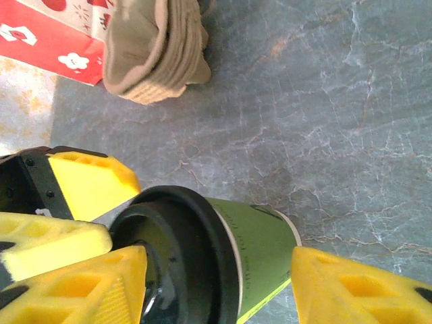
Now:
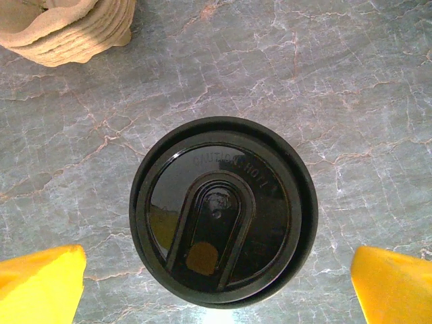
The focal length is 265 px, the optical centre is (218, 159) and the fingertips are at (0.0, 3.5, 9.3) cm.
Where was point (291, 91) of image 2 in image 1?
[352, 145]
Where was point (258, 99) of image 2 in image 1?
[311, 149]
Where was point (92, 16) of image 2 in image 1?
[156, 72]
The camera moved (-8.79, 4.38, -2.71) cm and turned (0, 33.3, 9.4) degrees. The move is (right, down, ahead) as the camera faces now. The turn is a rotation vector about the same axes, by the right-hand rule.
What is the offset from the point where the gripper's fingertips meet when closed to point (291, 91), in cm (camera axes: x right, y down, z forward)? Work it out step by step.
Same point in image 1: (352, 145)
Lens distortion: small
Without the rotation = (352, 145) rotated by (0, -33.3, -9.4) degrees = (185, 139)
Parallax in x = 185 - 291 = -106 px
Pixels from centre = 185 - 218 = -33 px
Depth = (focal length * move right - pixels from centre * move ahead) / parallax = (265 * (-8.79) - (-33) * (-2.71)) / (-106) = (-2329.35 - 89.43) / (-106) = -2418.78 / (-106) = 22.8 cm
Right of the camera = (x - centre x) * depth / focal length = (291 - 218) * 22.8 / 265 = 6.3 cm
Down from the camera = (y - centre y) * depth / focal length = (91 - 159) * 22.8 / 265 = -5.9 cm
From the fingertips = (right, down, depth) - fingertips = (6.3, -5.9, 22.8) - (0.0, 3.5, 9.3) = (6.3, -9.4, 13.5) cm
Would the fingertips close on that exact spot? no
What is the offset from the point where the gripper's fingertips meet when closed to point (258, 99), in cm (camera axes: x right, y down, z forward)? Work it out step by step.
Same point in image 1: (311, 149)
Lens distortion: small
Without the rotation = (311, 149) rotated by (0, -33.3, -9.4) degrees = (150, 147)
Parallax in x = 150 - 258 = -108 px
Pixels from centre = 150 - 218 = -68 px
Depth = (focal length * move right - pixels from centre * move ahead) / parallax = (265 * (-8.79) - (-68) * (-2.71)) / (-108) = (-2329.35 - 184.28) / (-108) = -2513.63 / (-108) = 23.3 cm
Right of the camera = (x - centre x) * depth / focal length = (258 - 218) * 23.3 / 265 = 3.5 cm
Down from the camera = (y - centre y) * depth / focal length = (99 - 159) * 23.3 / 265 = -5.3 cm
From the fingertips = (right, down, depth) - fingertips = (3.5, -5.3, 23.3) - (0.0, 3.5, 9.3) = (3.5, -8.8, 14.0) cm
Would the fingertips close on that exact spot? no
